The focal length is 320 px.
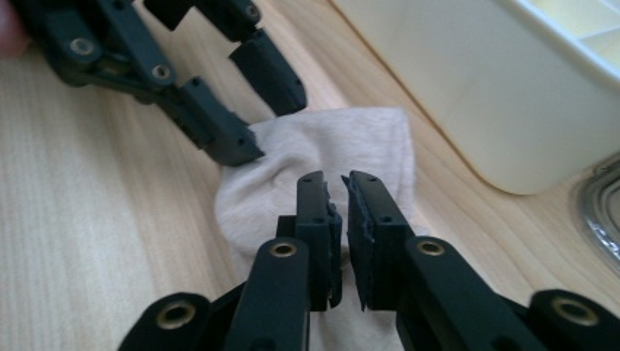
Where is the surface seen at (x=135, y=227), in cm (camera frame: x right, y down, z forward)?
(-7.3, 2.2, 13.2)

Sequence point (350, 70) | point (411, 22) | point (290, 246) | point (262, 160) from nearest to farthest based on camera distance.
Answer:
point (290, 246) < point (262, 160) < point (411, 22) < point (350, 70)

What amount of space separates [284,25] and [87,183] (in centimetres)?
15.6

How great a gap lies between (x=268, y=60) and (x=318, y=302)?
10.9cm

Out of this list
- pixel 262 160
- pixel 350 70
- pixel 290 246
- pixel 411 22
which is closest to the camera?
pixel 290 246

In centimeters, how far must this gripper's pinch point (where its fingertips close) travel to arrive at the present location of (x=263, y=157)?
3.2

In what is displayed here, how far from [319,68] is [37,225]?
0.535ft

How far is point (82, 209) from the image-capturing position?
0.133 meters

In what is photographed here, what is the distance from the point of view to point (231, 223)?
0.356ft

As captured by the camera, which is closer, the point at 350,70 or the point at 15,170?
the point at 15,170

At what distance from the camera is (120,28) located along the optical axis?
0.102m

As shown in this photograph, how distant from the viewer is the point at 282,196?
4.57 inches

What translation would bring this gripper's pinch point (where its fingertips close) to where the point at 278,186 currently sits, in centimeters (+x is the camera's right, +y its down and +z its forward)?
(-2.0, -0.2, 0.7)

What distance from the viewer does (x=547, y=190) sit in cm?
17.4

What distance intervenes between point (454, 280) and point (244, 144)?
8.7 cm

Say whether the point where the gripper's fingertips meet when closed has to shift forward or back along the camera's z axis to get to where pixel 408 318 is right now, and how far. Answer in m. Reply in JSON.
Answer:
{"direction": "back", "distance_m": 0.044}

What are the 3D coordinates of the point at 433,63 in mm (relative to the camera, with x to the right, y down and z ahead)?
(66, -59, 169)

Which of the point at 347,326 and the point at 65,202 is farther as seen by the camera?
the point at 65,202

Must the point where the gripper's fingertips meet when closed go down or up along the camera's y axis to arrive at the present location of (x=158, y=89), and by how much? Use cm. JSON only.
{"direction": "up", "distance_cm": 3.6}

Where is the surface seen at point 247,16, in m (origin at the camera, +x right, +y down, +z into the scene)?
(-0.027, -0.070, 0.140)

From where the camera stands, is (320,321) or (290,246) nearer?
(290,246)

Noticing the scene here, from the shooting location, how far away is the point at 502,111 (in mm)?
143

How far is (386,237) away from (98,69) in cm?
10.5

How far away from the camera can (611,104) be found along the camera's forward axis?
4.19 inches

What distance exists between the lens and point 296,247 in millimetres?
66

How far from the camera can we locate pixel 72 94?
163 mm

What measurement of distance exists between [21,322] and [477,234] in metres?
0.188
